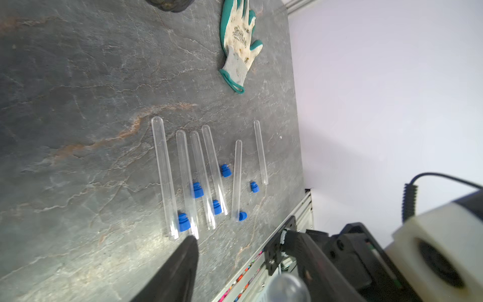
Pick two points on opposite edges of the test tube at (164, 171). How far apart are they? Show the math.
Actual size ≈ 15.4 cm
Endpoints: (156, 116), (174, 239)
Size in pixels = sqrt((174 - 156)^2 + (239 - 116)^2) = 124 px
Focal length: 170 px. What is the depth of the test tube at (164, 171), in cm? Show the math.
Depth = focal length * actual size / size in pixels = 170 * 15.4 / 124 = 21.1 cm
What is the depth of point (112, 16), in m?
0.189
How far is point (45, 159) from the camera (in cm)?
14.3
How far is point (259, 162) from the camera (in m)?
0.416
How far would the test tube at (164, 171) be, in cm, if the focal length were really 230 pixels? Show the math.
Depth = focal length * actual size / size in pixels = 230 * 15.4 / 124 = 28.6 cm
